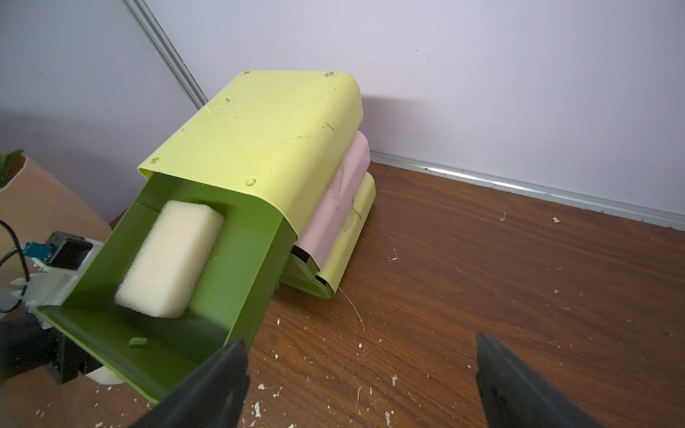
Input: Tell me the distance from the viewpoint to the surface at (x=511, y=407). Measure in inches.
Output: Looks like 2.9 in.
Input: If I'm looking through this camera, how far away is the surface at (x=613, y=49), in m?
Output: It's 0.264 m away.
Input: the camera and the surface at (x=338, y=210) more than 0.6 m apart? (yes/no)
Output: no
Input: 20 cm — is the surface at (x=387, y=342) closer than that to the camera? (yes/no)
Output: no
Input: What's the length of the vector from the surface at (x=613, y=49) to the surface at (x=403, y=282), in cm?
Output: Roughly 36.3 cm in a straight line.
